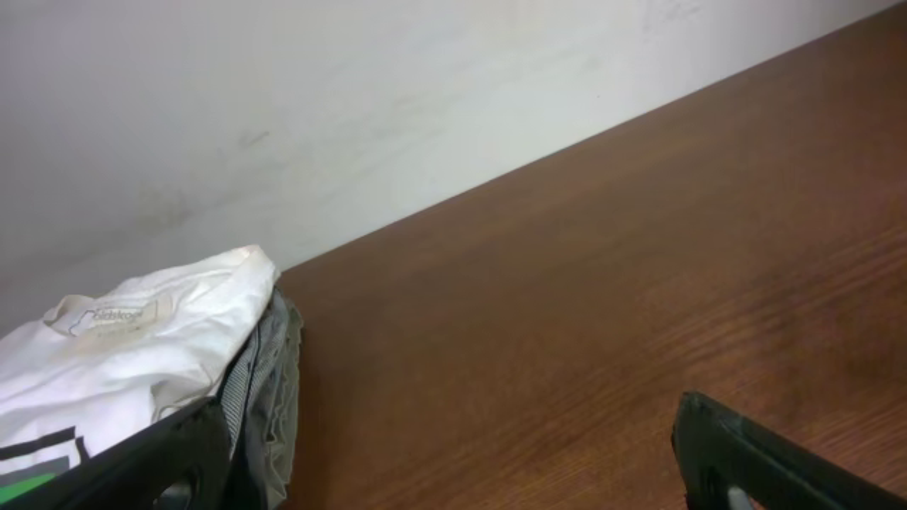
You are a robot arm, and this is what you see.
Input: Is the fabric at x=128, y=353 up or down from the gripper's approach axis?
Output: down
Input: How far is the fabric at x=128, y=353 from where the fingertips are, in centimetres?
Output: ~25.6 cm
